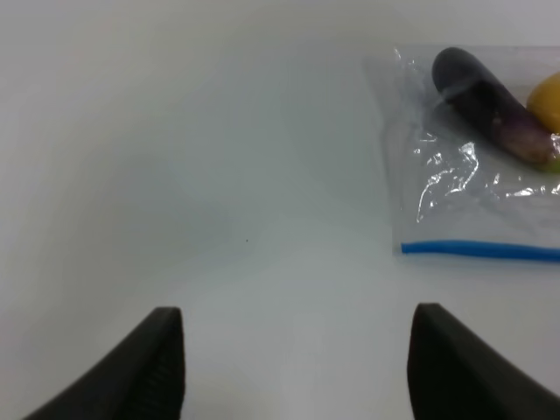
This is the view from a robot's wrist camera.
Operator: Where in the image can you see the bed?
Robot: This image doesn't seem to have a bed in it.
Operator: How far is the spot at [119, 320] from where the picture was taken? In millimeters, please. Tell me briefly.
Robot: Roughly 348 mm.
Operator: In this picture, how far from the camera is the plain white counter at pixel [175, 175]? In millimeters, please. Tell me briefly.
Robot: Looks like 427 mm.
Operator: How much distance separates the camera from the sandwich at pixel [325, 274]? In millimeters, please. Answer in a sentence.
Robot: I can't see the sandwich here.
